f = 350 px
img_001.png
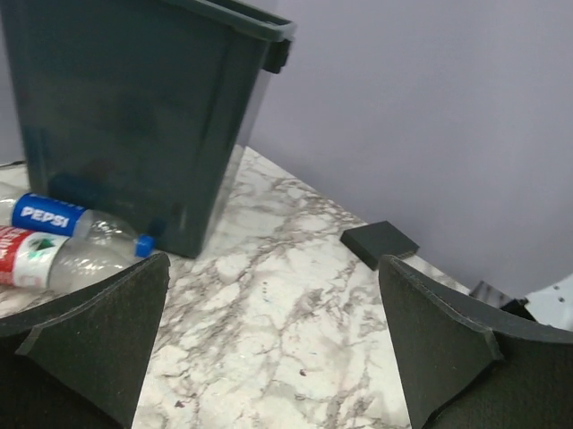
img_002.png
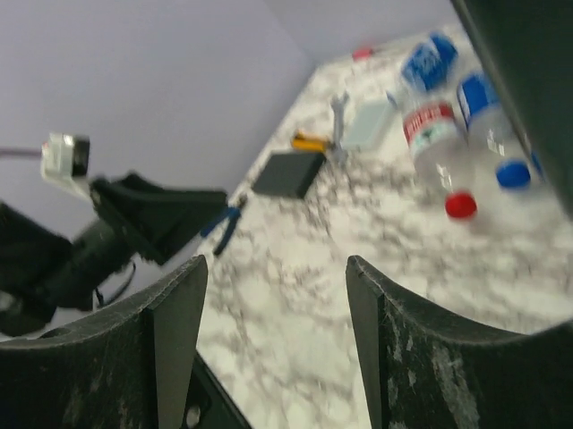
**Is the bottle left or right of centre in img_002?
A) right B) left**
A) right

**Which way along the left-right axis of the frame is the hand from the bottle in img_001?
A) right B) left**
A) right

